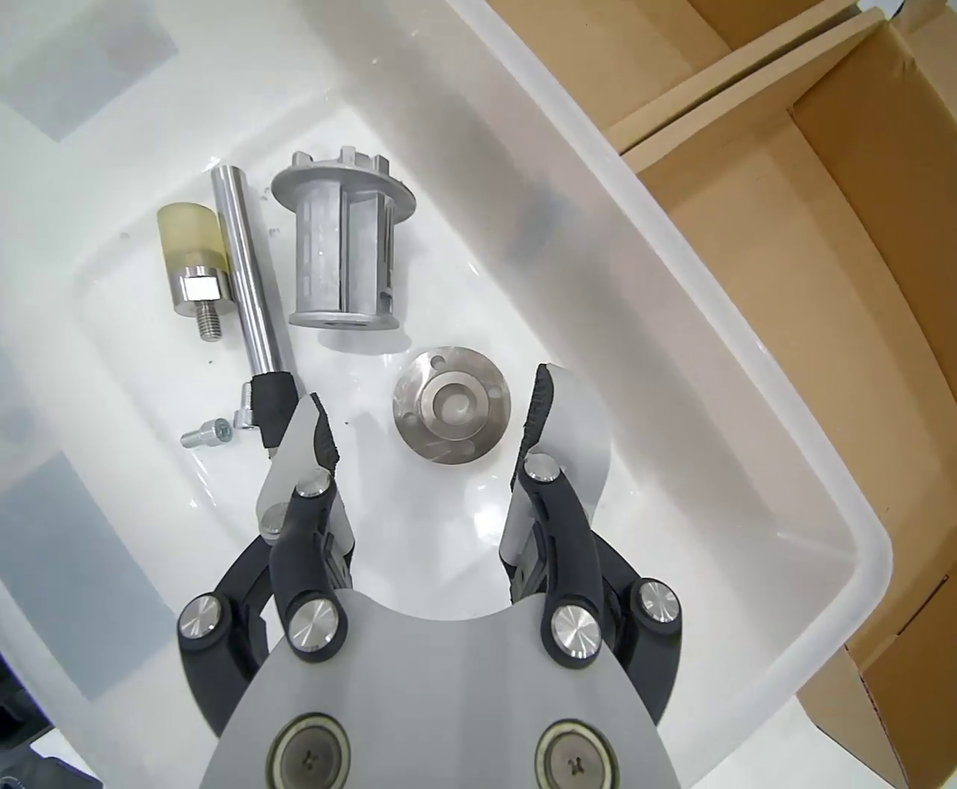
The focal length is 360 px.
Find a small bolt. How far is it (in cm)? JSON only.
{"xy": [214, 431], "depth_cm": 16.8}
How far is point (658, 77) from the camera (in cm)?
19.4
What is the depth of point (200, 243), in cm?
16.0
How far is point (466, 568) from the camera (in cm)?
17.6
